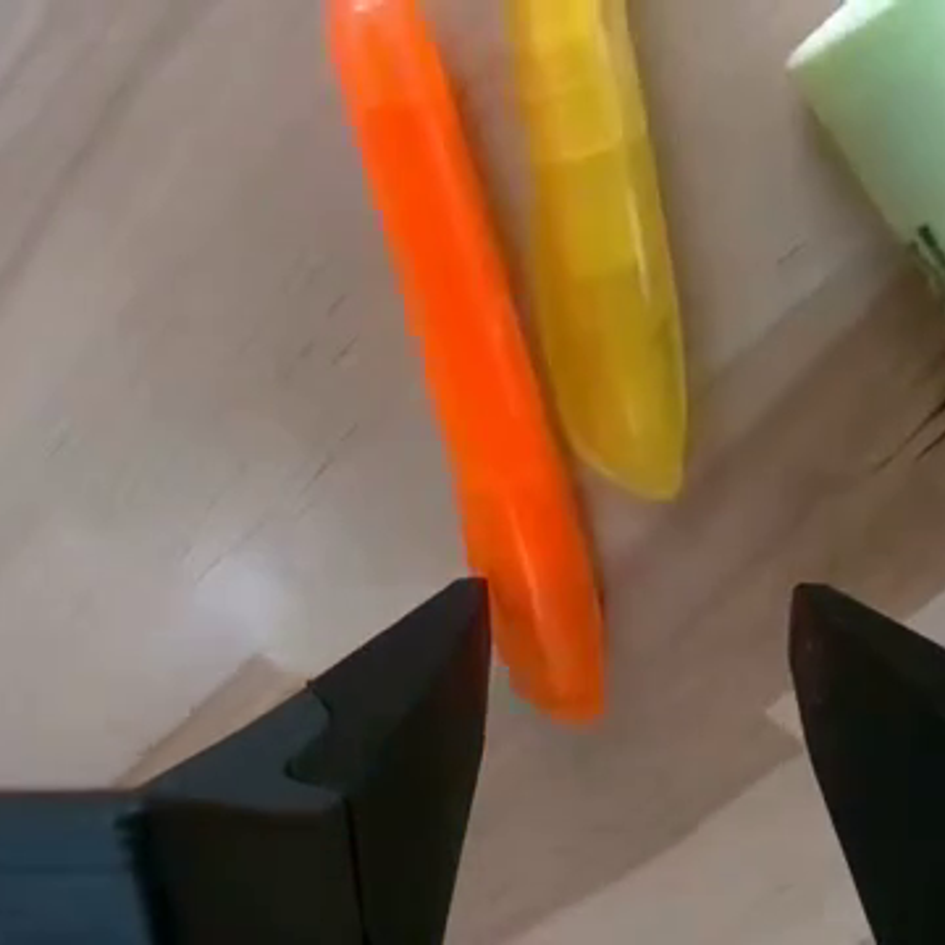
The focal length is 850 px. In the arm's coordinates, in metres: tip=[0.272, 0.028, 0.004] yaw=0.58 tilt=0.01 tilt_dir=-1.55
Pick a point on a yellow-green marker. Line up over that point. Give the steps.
Yellow-green marker: pixel (920, 69)
Where the gripper would land: (653, 600)
Error right in the image ~ 0.022 m
Error up in the image ~ 0.065 m
Image right, in the arm's axes = (cos(yaw), sin(yaw)) = (cos(0.58), sin(0.58)) = (0.836, 0.548)
Image up, in the arm's axes = (-sin(yaw), cos(yaw)) = (-0.548, 0.836)
Move = error right * image right + error up * image up = 0.022 * (0.836, 0.548) + 0.065 * (-0.548, 0.836) = (-0.017, 0.066) m
Target = tip + move = (0.272, 0.028) + (-0.017, 0.066) = (0.255, 0.094) m
Length of the move = sqrt((-0.017)**2 + 0.066**2) = 0.068 m
Already lined up (within 0.02 m)? 0.068 >= 0.02, so no
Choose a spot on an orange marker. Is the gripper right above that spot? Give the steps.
Orange marker: pixel (528, 552)
Where the gripper would land: (653, 600)
Error right in the image ~ -0.015 m
Error up in the image ~ 0.012 m
Image right, in the arm's axes = (cos(yaw), sin(yaw)) = (cos(0.58), sin(0.58)) = (0.836, 0.548)
Image up, in the arm's axes = (-sin(yaw), cos(yaw)) = (-0.548, 0.836)
Move = error right * image right + error up * image up = -0.015 * (0.836, 0.548) + 0.012 * (-0.548, 0.836) = (-0.019, 0.002) m
Target = tip + move = (0.272, 0.028) + (-0.019, 0.002) = (0.253, 0.030) m
Length of the move = sqrt((-0.019)**2 + 0.002**2) = 0.019 m
Lined up (within 0.02 m)? 0.019 < 0.02, so yes
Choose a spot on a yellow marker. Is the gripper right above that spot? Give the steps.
Yellow marker: pixel (605, 292)
Where the gripper would land: (653, 600)
Error right in the image ~ -0.007 m
Error up in the image ~ 0.043 m
Image right, in the arm's axes = (cos(yaw), sin(yaw)) = (cos(0.58), sin(0.58)) = (0.836, 0.548)
Image up, in the arm's axes = (-sin(yaw), cos(yaw)) = (-0.548, 0.836)
Move = error right * image right + error up * image up = -0.007 * (0.836, 0.548) + 0.043 * (-0.548, 0.836) = (-0.029, 0.032) m
Target = tip + move = (0.272, 0.028) + (-0.029, 0.032) = (0.243, 0.060) m
Length of the move = sqrt((-0.029)**2 + 0.032**2) = 0.043 m
Lined up (within 0.02 m)? 0.043 >= 0.02, so no
